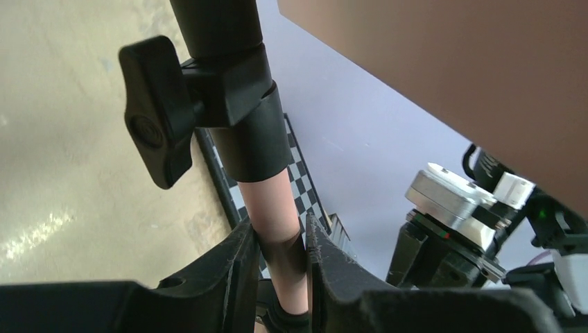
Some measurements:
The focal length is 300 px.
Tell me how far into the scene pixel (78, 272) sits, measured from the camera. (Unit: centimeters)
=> The depth is 28.1 cm.
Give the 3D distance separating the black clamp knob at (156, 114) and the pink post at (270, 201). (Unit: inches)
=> Roughly 2.1 in in a straight line.
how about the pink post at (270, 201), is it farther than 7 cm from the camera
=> Yes.
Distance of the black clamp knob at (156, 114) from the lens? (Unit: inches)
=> Roughly 2.8 in from the viewpoint.
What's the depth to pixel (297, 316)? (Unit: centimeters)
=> 14.1 cm from the camera.
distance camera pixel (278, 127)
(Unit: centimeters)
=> Roughly 10.1 cm from the viewpoint.
